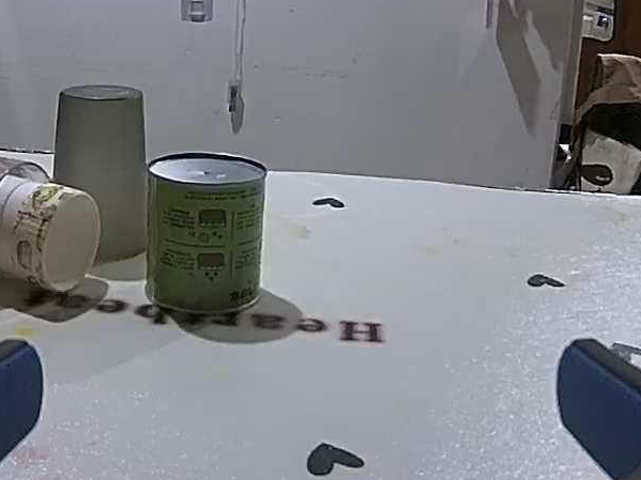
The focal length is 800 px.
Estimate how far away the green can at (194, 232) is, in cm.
48.8
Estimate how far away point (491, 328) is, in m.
0.48
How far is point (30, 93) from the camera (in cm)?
142.8
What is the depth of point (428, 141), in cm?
141.1
